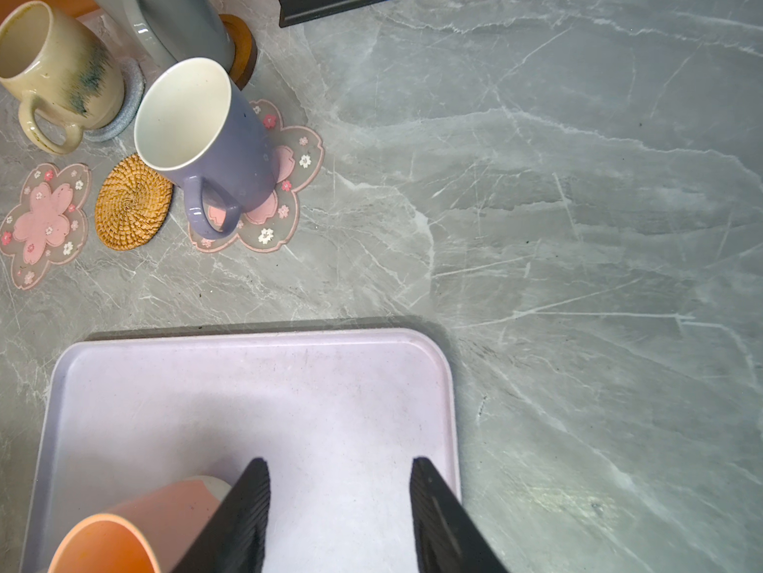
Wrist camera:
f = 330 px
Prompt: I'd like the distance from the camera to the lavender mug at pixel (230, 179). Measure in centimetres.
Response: 26.0 cm

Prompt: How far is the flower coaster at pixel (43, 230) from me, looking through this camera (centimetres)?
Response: 40.0 cm

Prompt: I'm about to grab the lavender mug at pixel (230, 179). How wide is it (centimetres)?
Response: 8.0 cm

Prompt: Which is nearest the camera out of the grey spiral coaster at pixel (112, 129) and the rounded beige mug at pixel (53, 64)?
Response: the rounded beige mug

